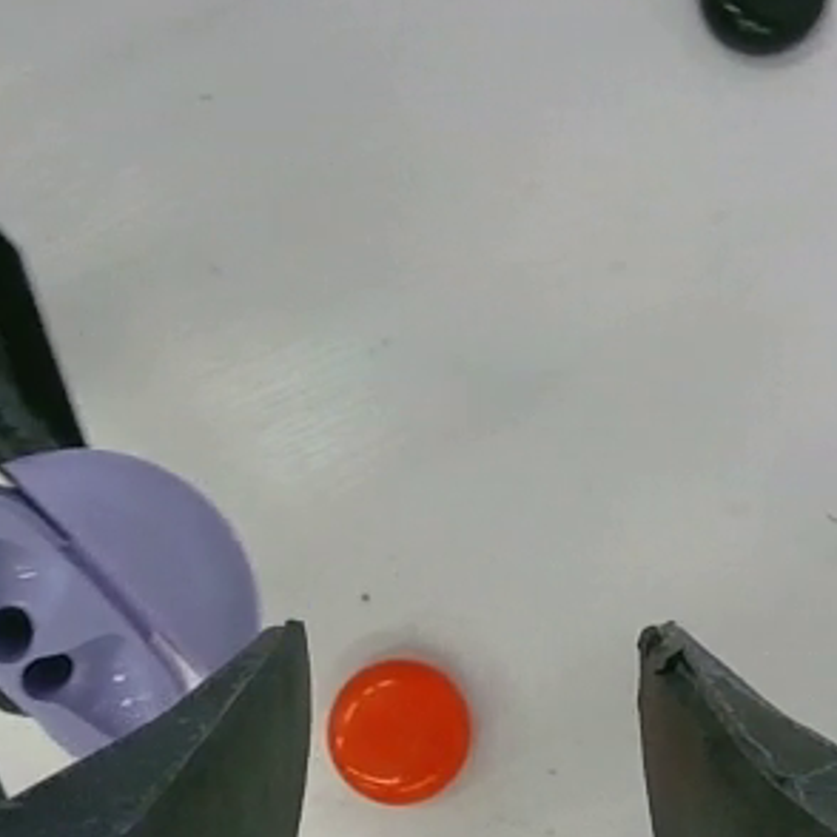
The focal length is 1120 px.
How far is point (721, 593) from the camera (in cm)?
39.8
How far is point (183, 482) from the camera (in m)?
0.155
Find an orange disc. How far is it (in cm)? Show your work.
Pixel: (397, 733)
Endpoints: (349, 782), (450, 681)
Size in pixels = √((450 - 349)² + (782 - 681)²) = 143 px
Actual size ≈ 4.7 cm
Distance from the camera = focal length · actual size / size in pixels = 1120 · 4.7 / 143 = 36.8 cm
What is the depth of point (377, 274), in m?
0.410
